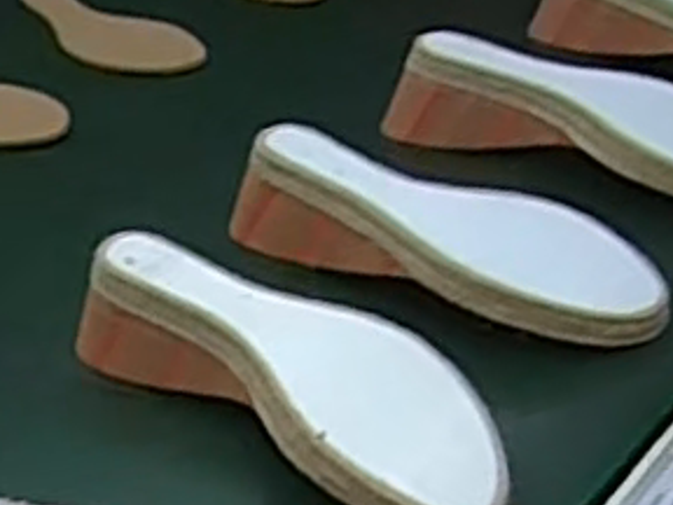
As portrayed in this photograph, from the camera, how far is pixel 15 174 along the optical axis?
87.3cm

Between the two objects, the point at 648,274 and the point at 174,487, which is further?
the point at 648,274

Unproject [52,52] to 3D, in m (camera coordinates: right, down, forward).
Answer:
(-0.224, -0.158, 1.036)

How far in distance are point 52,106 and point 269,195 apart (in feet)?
0.797

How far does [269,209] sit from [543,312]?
176 millimetres

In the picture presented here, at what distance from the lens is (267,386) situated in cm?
60.0

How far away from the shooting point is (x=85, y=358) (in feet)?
2.249

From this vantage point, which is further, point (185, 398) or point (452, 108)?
point (452, 108)

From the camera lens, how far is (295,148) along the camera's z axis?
29.28 inches

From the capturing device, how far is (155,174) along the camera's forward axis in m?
0.864

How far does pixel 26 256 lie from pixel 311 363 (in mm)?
256

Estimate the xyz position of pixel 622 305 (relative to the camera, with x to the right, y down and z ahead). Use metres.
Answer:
(0.144, 0.027, 0.681)

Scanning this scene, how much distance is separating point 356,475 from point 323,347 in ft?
0.257

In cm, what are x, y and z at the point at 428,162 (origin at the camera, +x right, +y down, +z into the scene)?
(6.1, -6.0, 88.4)

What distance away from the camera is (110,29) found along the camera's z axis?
1054 millimetres

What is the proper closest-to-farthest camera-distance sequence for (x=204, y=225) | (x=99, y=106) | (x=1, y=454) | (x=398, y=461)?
(x=398, y=461) → (x=1, y=454) → (x=204, y=225) → (x=99, y=106)

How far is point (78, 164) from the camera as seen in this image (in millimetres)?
886

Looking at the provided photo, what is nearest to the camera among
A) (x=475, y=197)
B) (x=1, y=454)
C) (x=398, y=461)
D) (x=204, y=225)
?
(x=398, y=461)

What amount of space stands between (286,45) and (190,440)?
0.442 m

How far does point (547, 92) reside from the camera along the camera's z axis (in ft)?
2.712

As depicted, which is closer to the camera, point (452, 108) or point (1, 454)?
point (1, 454)

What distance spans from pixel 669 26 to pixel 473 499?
0.472m

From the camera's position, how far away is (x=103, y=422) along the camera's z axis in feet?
2.199
